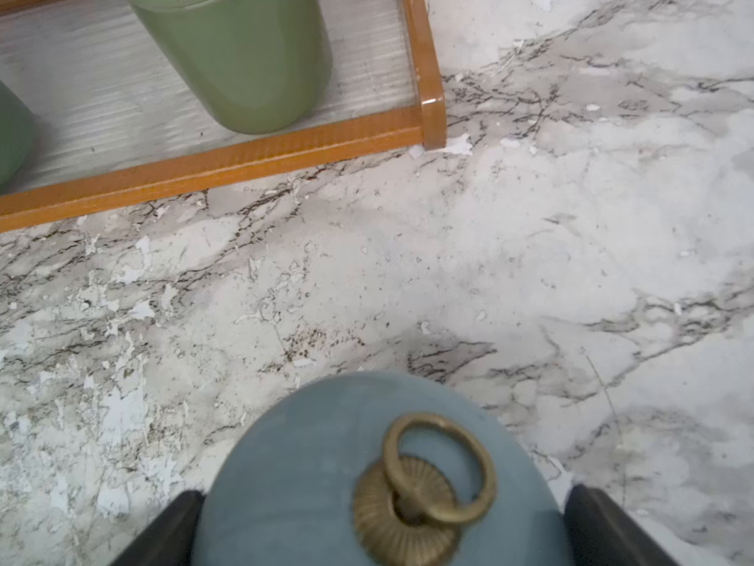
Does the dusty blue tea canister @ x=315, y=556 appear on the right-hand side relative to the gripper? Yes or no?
no
